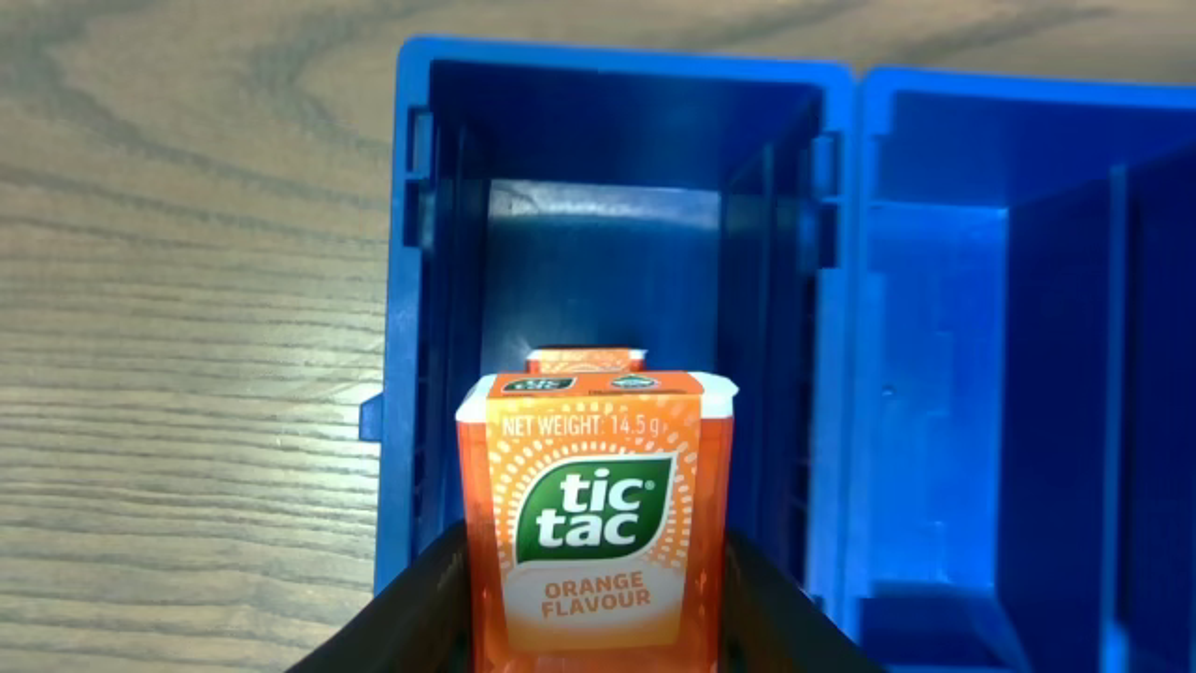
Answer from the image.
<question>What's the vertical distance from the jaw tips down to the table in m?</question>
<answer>Roughly 0.114 m.</answer>
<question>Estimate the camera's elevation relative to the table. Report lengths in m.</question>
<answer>Roughly 0.212 m.</answer>
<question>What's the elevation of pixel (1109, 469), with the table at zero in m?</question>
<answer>Roughly 0.046 m.</answer>
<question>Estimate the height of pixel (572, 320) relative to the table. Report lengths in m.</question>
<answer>Roughly 0.000 m.</answer>
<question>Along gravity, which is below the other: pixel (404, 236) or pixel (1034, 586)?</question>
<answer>Pixel (1034, 586).</answer>
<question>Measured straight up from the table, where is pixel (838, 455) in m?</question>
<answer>Roughly 0.084 m.</answer>
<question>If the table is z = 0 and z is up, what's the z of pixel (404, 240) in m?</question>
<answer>Roughly 0.084 m.</answer>
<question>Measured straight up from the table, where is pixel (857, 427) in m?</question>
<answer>Roughly 0.084 m.</answer>
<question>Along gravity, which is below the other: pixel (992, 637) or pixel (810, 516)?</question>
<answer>Pixel (992, 637).</answer>
